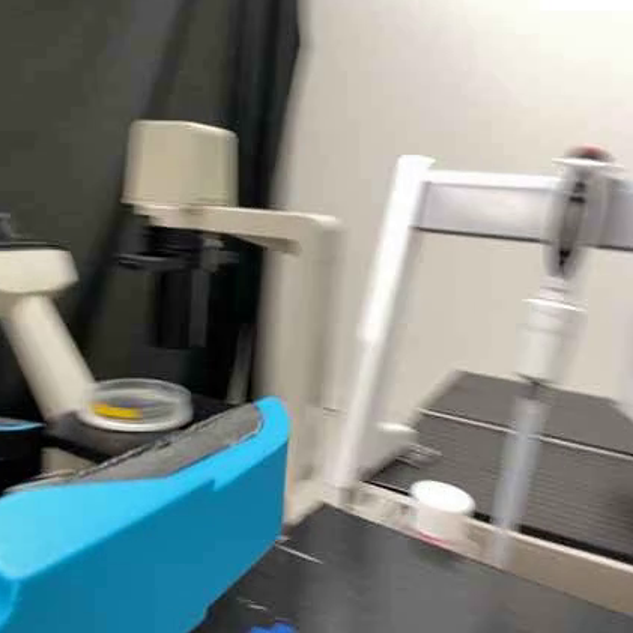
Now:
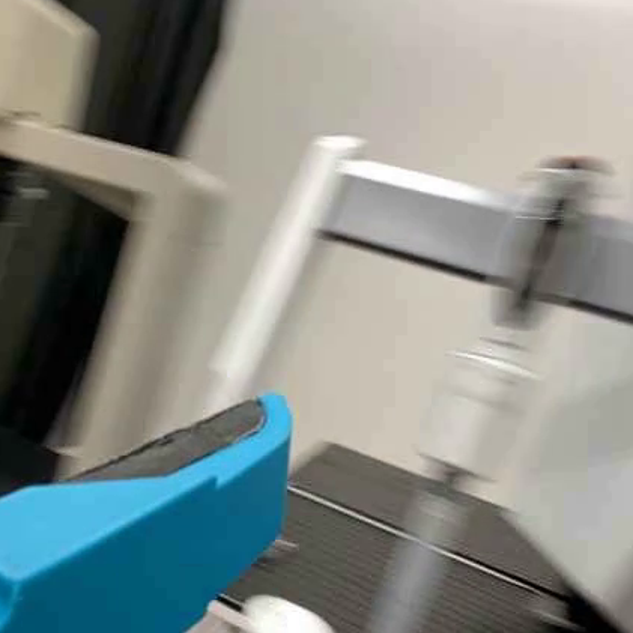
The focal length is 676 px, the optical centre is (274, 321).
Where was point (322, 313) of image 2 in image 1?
[437, 260]
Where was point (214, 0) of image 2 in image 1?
out of view
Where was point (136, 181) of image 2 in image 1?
[287, 233]
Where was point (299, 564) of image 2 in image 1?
[444, 464]
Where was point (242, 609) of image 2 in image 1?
[408, 493]
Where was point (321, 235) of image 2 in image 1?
[416, 230]
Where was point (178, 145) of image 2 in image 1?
[284, 136]
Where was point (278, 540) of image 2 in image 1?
[426, 449]
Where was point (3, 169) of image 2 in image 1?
[197, 235]
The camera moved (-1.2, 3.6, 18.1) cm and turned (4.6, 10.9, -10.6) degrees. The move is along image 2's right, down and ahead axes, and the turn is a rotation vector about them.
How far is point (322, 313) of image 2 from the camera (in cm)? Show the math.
In image 1: (437, 260)
Lens distortion: small
With the camera's turn undone = (437, 260) rotated by (-4.6, -10.9, 10.6) degrees = (309, 334)
Parallax in y = 334 - 313 = 21 px
Pixels from centre = 334 - 321 = 13 px
Depth = (focal length · move down - pixels from centre · move ahead) / parallax = (676 · 3.6 - 13 · 18.1) / 21 = (2433.6 - 235.3) / 21 = 2198.3 / 21 = 104.7 cm
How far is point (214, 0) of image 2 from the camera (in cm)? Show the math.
In image 1: out of view, so can't triangulate
Estimated depth ≈ 122.9 cm
